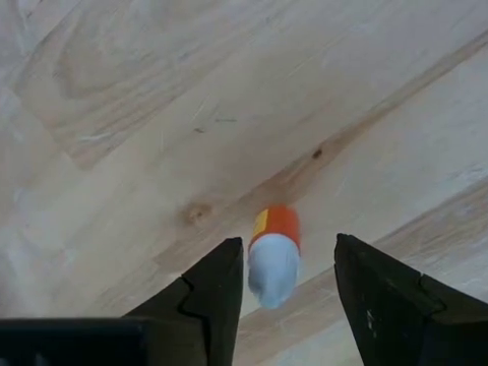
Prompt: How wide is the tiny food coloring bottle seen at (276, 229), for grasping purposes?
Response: Probably around 1.6 cm.

